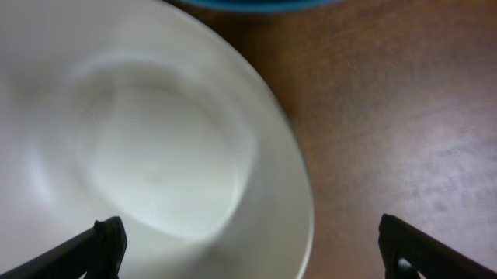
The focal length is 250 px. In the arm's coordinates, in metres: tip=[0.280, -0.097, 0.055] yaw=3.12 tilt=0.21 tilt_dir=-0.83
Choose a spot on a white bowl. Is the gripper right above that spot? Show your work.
White bowl: at (147, 139)
Where the gripper would land: (262, 164)
Error right in the image ≈ -0.077 m
Error up in the image ≈ 0.012 m
Image right, in the arm's axes = (cos(yaw), sin(yaw)) = (cos(3.12), sin(3.12)) = (-1.000, 0.022)
Image up, in the arm's axes = (-sin(yaw), cos(yaw)) = (-0.022, -1.000)
Move = error right × image right + error up × image up = -0.077 × (-1.000, 0.022) + 0.012 × (-0.022, -1.000) = (0.077, -0.014) m
Goal = tip + move = (0.280, -0.097) + (0.077, -0.014) = (0.357, -0.111) m
Distance to move = √(0.077² + (-0.014)²) = 0.078 m
Lined up (within 0.02 m)? 0.078 ≥ 0.02, so no
